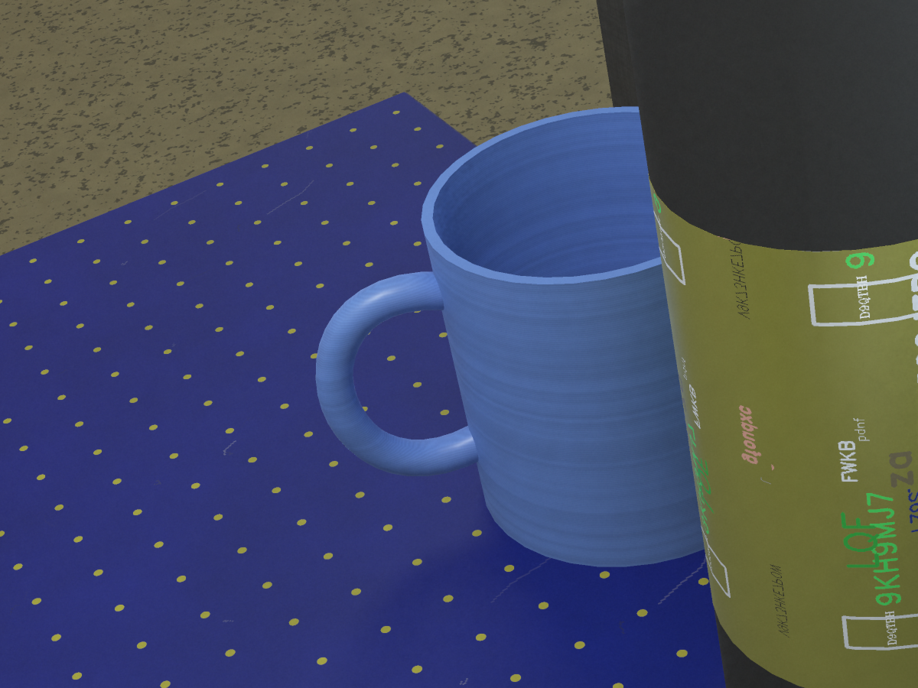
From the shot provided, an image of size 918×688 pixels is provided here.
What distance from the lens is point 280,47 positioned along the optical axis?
8.555 feet

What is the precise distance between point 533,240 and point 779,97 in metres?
0.222

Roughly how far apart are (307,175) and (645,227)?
0.206 metres

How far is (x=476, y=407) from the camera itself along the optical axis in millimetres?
510

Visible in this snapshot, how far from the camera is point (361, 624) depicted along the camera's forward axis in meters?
0.513

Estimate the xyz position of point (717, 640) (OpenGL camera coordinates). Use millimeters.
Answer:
(64, -73, -484)

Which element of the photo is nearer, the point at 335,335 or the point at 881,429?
the point at 881,429

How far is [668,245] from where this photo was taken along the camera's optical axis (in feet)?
1.223

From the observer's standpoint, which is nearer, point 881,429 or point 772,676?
point 881,429

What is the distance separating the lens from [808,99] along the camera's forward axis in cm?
32.7

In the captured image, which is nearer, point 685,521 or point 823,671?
point 823,671

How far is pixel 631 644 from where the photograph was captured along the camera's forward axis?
1.604ft

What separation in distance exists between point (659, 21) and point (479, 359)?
0.168 meters

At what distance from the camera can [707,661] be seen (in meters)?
0.479

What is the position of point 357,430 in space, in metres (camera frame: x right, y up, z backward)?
(-0.027, -0.023, -0.516)

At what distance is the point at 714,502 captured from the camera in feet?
1.322

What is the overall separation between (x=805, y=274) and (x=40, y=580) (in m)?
0.284

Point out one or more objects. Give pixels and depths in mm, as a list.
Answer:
- mug [544,345]: 477 mm
